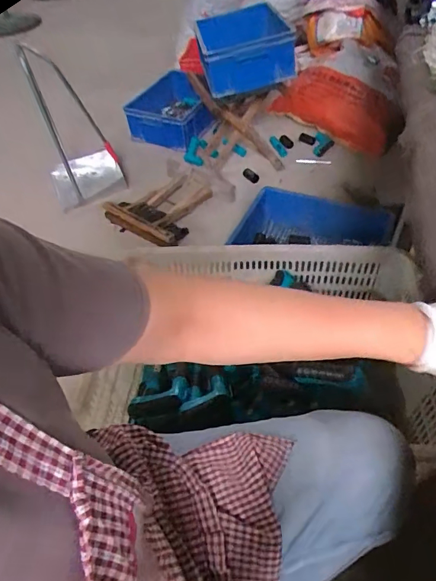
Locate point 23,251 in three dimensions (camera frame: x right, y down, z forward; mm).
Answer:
(-112, -23, 240)

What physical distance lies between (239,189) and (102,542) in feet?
4.75

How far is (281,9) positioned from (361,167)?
33.23 inches

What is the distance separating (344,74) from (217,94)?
50.7 cm

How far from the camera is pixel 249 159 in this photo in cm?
155.3

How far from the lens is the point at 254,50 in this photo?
121.5 centimetres

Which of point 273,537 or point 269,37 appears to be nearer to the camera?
point 273,537

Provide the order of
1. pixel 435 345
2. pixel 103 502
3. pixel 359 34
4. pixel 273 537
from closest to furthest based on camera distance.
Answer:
pixel 103 502
pixel 435 345
pixel 273 537
pixel 359 34

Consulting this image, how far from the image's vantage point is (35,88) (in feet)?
4.33

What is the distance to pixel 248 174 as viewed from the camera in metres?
1.55

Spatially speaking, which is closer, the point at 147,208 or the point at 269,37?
the point at 269,37

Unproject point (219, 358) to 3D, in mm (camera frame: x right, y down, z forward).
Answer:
(1, 63, 382)

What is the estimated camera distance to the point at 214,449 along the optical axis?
47.4 cm

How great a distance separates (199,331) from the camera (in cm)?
35.5

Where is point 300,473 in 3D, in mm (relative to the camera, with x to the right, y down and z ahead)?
(91, 200, 457)

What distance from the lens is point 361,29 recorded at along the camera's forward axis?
1605mm

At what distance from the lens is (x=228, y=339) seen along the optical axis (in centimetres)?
36.1

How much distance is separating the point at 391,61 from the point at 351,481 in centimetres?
152.8

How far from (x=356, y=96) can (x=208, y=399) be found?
140.1 cm

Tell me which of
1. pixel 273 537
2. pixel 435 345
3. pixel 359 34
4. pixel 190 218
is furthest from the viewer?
pixel 359 34

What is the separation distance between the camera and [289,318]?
1.167 feet

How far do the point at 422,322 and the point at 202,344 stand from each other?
0.18 meters

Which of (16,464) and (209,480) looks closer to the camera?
(16,464)
